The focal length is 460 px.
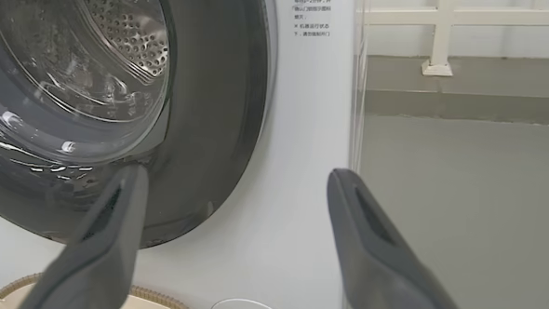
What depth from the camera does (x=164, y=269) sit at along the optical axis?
21.47 inches

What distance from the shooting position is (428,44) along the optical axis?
1.18 metres

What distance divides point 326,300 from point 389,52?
0.85 meters

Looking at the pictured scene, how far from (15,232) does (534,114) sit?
1.09 meters

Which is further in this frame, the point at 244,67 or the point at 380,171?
the point at 380,171

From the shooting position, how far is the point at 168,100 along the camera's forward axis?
0.39 meters

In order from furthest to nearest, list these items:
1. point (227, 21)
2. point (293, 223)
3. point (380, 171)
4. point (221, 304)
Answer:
1. point (380, 171)
2. point (221, 304)
3. point (293, 223)
4. point (227, 21)

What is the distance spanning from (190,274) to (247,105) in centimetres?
27.2

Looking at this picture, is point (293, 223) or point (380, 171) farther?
point (380, 171)

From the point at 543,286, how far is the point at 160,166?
24.03 inches

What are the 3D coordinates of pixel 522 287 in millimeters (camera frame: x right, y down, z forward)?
(357, 191, 727)

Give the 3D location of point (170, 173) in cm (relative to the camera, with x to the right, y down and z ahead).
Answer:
(-9.6, 1.8, 41.8)

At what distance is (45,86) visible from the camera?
0.48m

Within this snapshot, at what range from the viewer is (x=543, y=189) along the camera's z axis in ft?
3.05

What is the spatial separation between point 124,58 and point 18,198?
0.20 m

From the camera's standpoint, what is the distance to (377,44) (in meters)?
1.21

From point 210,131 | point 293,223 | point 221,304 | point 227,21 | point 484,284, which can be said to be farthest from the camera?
point 484,284

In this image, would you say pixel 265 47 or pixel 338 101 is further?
pixel 338 101

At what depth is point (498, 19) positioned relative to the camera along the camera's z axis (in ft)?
3.52

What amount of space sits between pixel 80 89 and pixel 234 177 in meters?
0.21

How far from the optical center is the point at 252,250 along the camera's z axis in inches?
19.61

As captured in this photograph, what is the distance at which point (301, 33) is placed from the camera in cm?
35.8

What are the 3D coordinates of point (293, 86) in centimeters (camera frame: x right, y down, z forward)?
(1.5, -5.7, 38.4)
